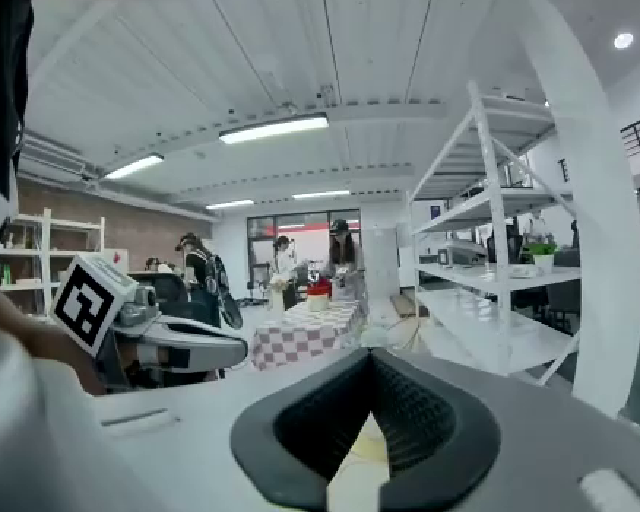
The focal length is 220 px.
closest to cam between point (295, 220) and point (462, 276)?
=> point (462, 276)
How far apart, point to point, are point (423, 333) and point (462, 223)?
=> 1.51 meters
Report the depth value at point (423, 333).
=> 2.53 meters
